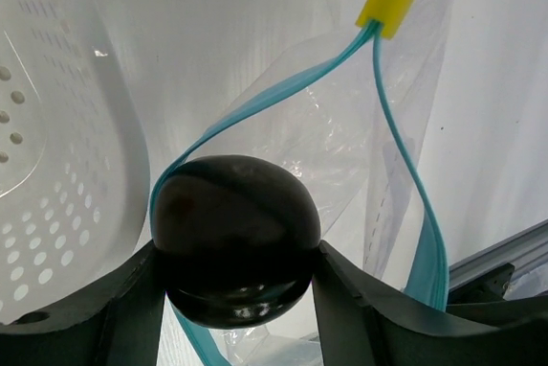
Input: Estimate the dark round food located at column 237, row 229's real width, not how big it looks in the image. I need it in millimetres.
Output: I'd say 56 mm.
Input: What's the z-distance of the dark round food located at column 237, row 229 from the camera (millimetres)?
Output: Maybe 116 mm.
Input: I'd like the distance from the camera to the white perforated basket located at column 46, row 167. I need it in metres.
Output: Approximately 0.203 m.
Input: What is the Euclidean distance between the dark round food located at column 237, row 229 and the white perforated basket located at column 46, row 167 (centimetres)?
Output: About 14.1 cm.
